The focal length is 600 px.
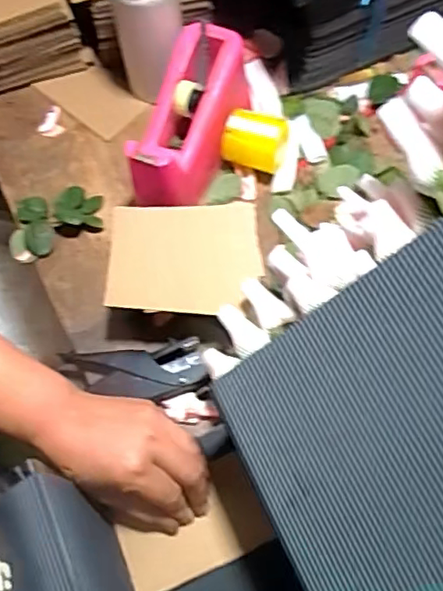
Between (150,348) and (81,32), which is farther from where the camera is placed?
(81,32)

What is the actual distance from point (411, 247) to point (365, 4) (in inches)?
15.73

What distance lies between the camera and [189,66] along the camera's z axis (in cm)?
64.8

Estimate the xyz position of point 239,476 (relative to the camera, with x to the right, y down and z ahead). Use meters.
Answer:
(0.016, 0.156, 0.515)

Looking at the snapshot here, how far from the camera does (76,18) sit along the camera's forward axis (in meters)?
0.743

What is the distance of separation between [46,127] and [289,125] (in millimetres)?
301

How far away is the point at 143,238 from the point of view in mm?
601

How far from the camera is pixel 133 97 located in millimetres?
769

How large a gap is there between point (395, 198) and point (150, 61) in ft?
1.357

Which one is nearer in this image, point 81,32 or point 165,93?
point 165,93

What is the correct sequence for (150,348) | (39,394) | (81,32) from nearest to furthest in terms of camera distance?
1. (39,394)
2. (150,348)
3. (81,32)

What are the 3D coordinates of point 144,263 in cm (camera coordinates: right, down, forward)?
(-7.5, -3.1, 59.7)

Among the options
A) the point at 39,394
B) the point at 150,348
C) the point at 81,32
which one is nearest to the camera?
the point at 39,394

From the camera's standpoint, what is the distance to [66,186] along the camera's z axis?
2.346 ft

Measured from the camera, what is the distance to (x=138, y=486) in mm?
450

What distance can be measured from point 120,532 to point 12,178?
43.8 cm

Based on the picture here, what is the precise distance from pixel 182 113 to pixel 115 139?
11.3 centimetres

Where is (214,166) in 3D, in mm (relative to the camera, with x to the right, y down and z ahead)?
(-7, -150, 702)

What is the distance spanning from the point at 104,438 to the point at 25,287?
0.862 metres

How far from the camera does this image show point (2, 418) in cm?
46.6

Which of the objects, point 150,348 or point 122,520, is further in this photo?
point 150,348

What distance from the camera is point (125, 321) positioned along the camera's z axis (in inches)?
25.14

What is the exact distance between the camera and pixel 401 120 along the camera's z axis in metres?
0.406
